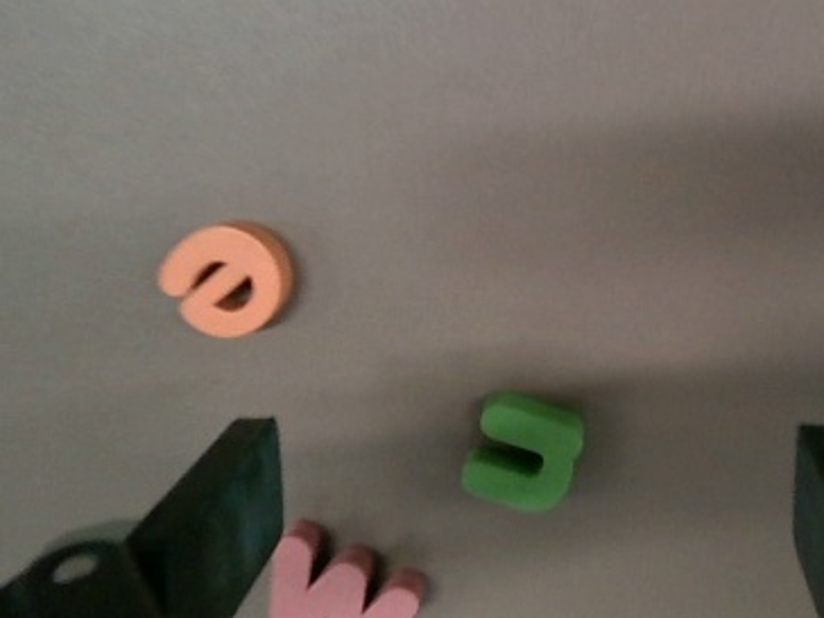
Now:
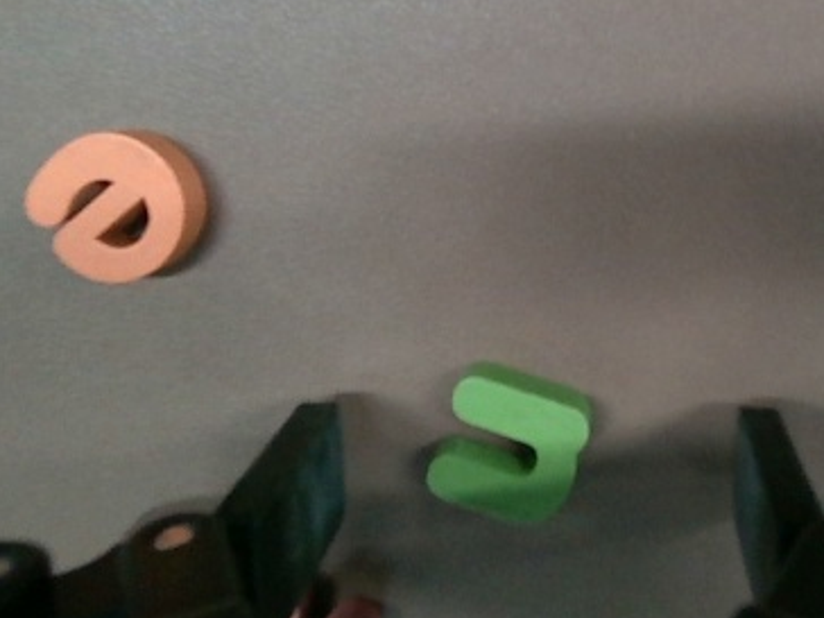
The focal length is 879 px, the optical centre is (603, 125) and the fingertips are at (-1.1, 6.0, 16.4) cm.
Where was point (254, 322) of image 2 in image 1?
[331, 360]
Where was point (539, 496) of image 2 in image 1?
[546, 491]
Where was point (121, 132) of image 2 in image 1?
[230, 224]
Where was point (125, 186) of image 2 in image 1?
[235, 266]
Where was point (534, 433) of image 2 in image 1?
[542, 446]
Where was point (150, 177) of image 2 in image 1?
[253, 259]
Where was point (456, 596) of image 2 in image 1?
[482, 566]
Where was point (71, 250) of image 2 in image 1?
[194, 313]
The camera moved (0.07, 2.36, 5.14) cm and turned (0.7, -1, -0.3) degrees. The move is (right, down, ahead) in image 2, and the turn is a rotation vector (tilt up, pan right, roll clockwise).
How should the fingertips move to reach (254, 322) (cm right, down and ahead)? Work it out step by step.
Match in image 1: (331, 360)
Lens distortion: small
Corrected for the turn = (331, 360) rotated by (-0.7, 1, 0.3) degrees = (346, 369)
Shift in x = 346 - 254 = 92 px
Pixels from centre = 346 - 603 = -257 px
Depth = (focal length * move right - pixels from centre * move ahead) / shift = (879 * 0.07 - (-257) * 5.14) / 92 = (61.53 - (-1320.98)) / 92 = 1382.51 / 92 = 15.0 cm
Right of the camera = (x - centre x) * depth / focal length = (254 - 603) * 15.0 / 879 = -6.0 cm
Down from the camera = (y - centre y) * depth / focal length = (322 - 125) * 15.0 / 879 = 3.4 cm
Offset = (right, down, depth) - fingertips = (-6.0, 3.4, 15.0) - (-1.1, 6.0, 16.4) = (-4.9, -2.6, -1.4) cm
Between the fingers? no
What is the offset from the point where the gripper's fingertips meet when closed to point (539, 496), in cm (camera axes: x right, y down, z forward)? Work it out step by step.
Match in image 1: (546, 491)
Lens distortion: small
Corrected for the turn = (546, 491) rotated by (-0.7, 1, 0.3) degrees = (559, 503)
Shift in x = 559 - 539 = 20 px
Pixels from centre = 559 - 603 = -44 px
Depth = (focal length * move right - pixels from centre * move ahead) / shift = (879 * 0.07 - (-44) * 5.14) / 20 = (61.53 - (-226.16)) / 20 = 287.69 / 20 = 14.4 cm
Right of the camera = (x - centre x) * depth / focal length = (539 - 603) * 14.4 / 879 = -1.0 cm
Down from the camera = (y - centre y) * depth / focal length = (496 - 125) * 14.4 / 879 = 6.1 cm
Offset = (right, down, depth) - fingertips = (-1.0, 6.1, 14.4) - (-1.1, 6.0, 16.4) = (0.1, 0.1, -2.0) cm
Between the fingers? yes
